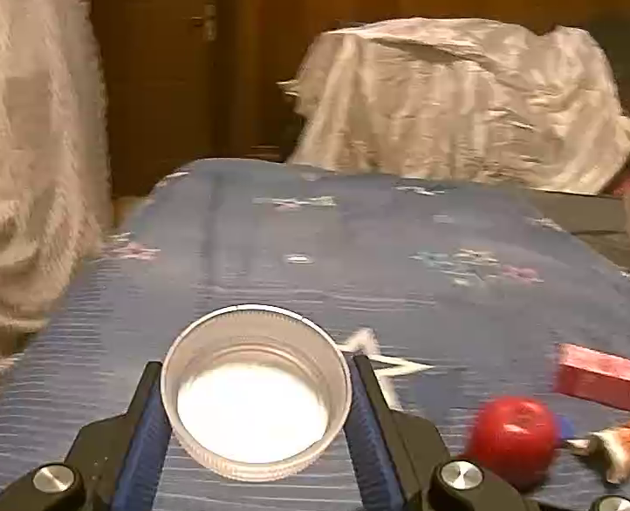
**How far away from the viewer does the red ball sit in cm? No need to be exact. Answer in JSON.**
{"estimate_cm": 37}

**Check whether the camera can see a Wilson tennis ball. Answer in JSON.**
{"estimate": false}

